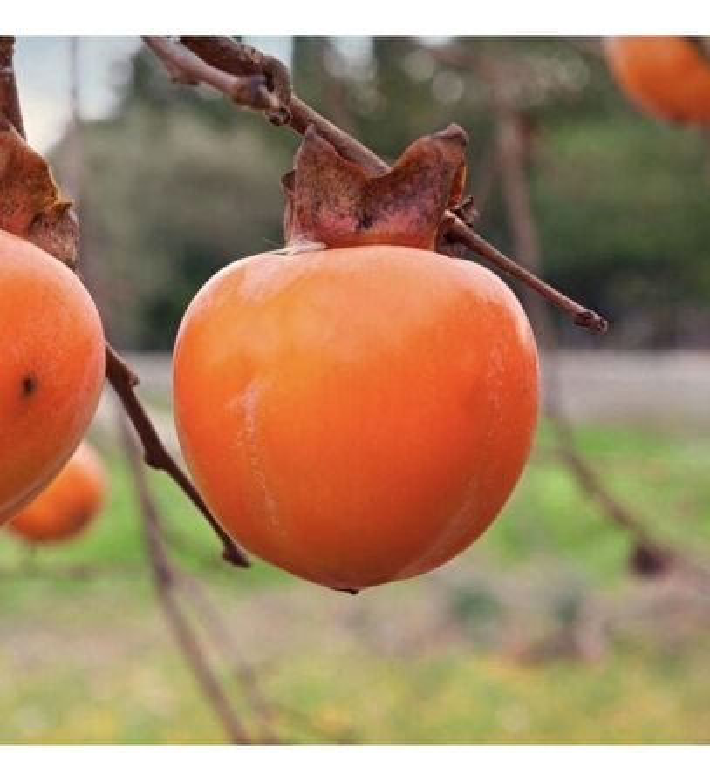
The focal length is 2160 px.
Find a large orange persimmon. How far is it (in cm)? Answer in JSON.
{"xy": [356, 384], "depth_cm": 43.0}
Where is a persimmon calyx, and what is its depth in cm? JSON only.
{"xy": [374, 197], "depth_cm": 45.9}
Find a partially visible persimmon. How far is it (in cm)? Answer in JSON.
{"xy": [65, 501], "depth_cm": 87.0}
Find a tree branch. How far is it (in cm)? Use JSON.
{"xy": [372, 162], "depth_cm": 45.7}
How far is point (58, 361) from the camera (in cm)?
42.4
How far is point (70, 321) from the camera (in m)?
0.43
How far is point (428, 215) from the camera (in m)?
0.46
